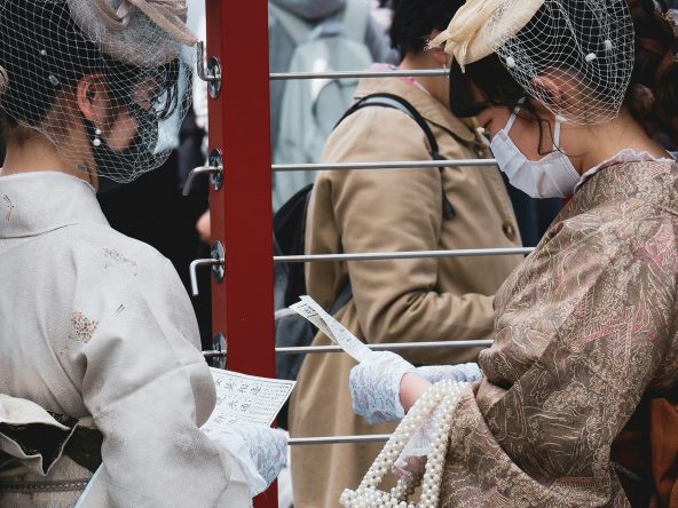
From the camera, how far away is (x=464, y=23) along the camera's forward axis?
474 cm

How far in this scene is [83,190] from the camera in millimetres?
4675

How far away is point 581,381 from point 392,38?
2.60 metres

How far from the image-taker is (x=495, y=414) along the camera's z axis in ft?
15.1

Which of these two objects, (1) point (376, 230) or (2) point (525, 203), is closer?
(1) point (376, 230)

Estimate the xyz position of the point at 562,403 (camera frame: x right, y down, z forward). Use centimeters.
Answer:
(32, 21, 442)

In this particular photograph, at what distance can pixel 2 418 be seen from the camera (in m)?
4.36

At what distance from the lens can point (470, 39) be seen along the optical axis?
15.5ft

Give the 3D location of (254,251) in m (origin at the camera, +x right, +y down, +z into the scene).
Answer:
(-0.15, -0.01, 5.58)

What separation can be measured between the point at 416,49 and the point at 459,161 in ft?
1.97

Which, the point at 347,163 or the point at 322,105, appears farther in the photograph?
the point at 322,105

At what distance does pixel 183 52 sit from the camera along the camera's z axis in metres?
4.87

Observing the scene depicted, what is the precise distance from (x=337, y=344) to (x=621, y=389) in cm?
137

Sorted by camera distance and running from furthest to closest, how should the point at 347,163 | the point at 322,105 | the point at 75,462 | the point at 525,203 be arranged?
the point at 322,105
the point at 525,203
the point at 347,163
the point at 75,462

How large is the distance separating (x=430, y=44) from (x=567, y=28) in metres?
0.46

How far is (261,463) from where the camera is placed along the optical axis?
197 inches

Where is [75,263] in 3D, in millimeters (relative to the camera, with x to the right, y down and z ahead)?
(-383, 14, 4513)

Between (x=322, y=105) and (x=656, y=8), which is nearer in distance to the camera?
(x=656, y=8)

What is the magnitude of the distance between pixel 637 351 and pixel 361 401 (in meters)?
0.99

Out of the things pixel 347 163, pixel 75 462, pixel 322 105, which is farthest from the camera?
pixel 322 105

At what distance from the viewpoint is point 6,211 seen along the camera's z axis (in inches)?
181

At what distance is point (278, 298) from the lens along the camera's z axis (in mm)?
8584

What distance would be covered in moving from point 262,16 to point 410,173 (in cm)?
102
